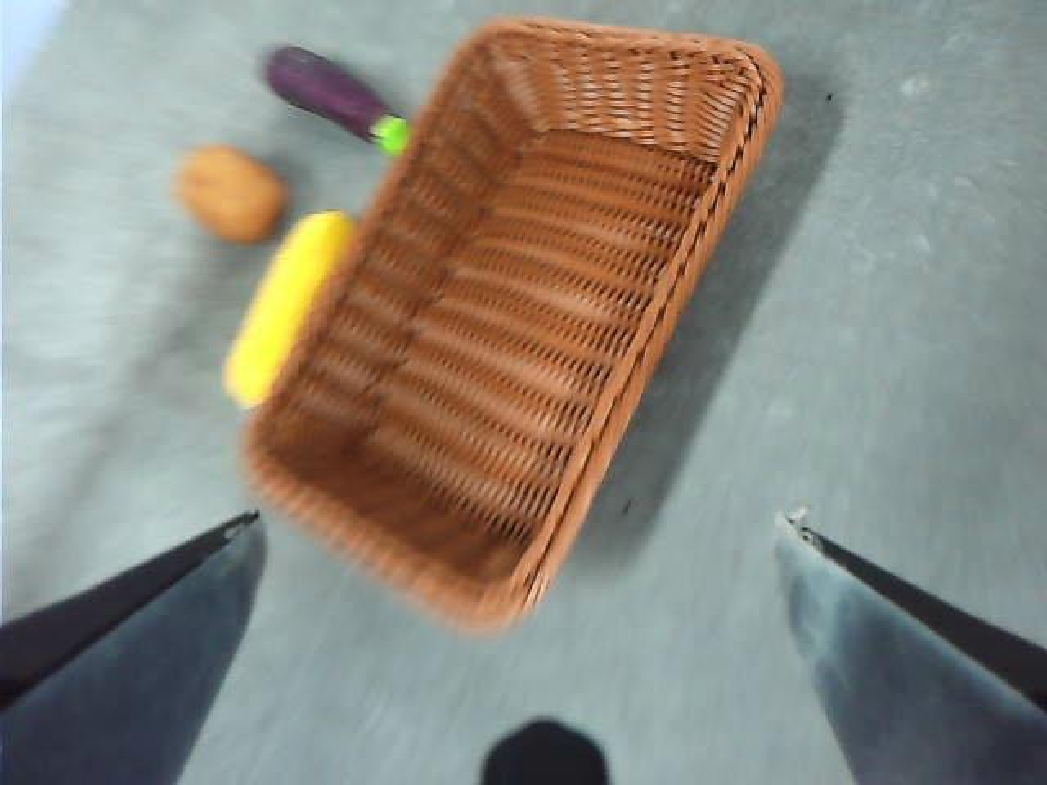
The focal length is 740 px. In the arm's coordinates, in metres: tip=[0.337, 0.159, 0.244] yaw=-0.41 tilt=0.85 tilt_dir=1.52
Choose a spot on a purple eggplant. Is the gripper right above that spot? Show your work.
Purple eggplant: pixel (329, 92)
Where the gripper would land: (723, 641)
Offset right in the picture ≈ -0.216 m
Offset up in the picture ≈ 0.346 m
Picture right, in the arm's axes = (cos(yaw), sin(yaw)) = (cos(-0.41), sin(-0.41)) = (0.917, -0.399)
Picture up, in the arm's axes = (-sin(yaw), cos(yaw)) = (0.399, 0.917)
Move = offset right × picture right + offset up × picture up = -0.216 × (0.917, -0.399) + 0.346 × (0.399, 0.917) = (-0.060, 0.403) m
Goal = tip + move = (0.337, 0.159) + (-0.060, 0.403) = (0.277, 0.562) m
Distance to move = √((-0.060)² + 0.403²) = 0.407 m
Lined up (within 0.02 m)? 0.407 ≥ 0.02, so no
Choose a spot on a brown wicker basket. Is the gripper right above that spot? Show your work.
Brown wicker basket: pixel (524, 295)
Where the gripper would land: (723, 641)
Offset right in the picture ≈ -0.089 m
Offset up in the picture ≈ 0.186 m
Picture right, in the arm's axes = (cos(yaw), sin(yaw)) = (cos(-0.41), sin(-0.41)) = (0.917, -0.399)
Picture up, in the arm's axes = (-sin(yaw), cos(yaw)) = (0.399, 0.917)
Move = offset right × picture right + offset up × picture up = -0.089 × (0.917, -0.399) + 0.186 × (0.399, 0.917) = (-0.007, 0.206) m
Goal = tip + move = (0.337, 0.159) + (-0.007, 0.206) = (0.330, 0.365) m
Distance to move = √((-0.007)² + 0.206²) = 0.206 m
Lined up (within 0.02 m)? 0.206 ≥ 0.02, so no
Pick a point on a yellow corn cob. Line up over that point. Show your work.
Yellow corn cob: pixel (290, 301)
Where the gripper would land: (723, 641)
Offset right in the picture ≈ -0.227 m
Offset up in the picture ≈ 0.192 m
Picture right, in the arm's axes = (cos(yaw), sin(yaw)) = (cos(-0.41), sin(-0.41)) = (0.917, -0.399)
Picture up, in the arm's axes = (-sin(yaw), cos(yaw)) = (0.399, 0.917)
Move = offset right × picture right + offset up × picture up = -0.227 × (0.917, -0.399) + 0.192 × (0.399, 0.917) = (-0.132, 0.267) m
Goal = tip + move = (0.337, 0.159) + (-0.132, 0.267) = (0.205, 0.426) m
Distance to move = √((-0.132)² + 0.267²) = 0.298 m
Lined up before the move (within 0.02 m)? 0.298 ≥ 0.02, so no
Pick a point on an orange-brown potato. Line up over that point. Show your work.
Orange-brown potato: pixel (234, 192)
Where the gripper would land: (723, 641)
Offset right in the picture ≈ -0.277 m
Offset up in the picture ≈ 0.278 m
Picture right, in the arm's axes = (cos(yaw), sin(yaw)) = (cos(-0.41), sin(-0.41)) = (0.917, -0.399)
Picture up, in the arm's axes = (-sin(yaw), cos(yaw)) = (0.399, 0.917)
Move = offset right × picture right + offset up × picture up = -0.277 × (0.917, -0.399) + 0.278 × (0.399, 0.917) = (-0.143, 0.365) m
Goal = tip + move = (0.337, 0.159) + (-0.143, 0.365) = (0.194, 0.524) m
Distance to move = √((-0.143)² + 0.365²) = 0.392 m
Lined up before the move (within 0.02 m)? 0.392 ≥ 0.02, so no
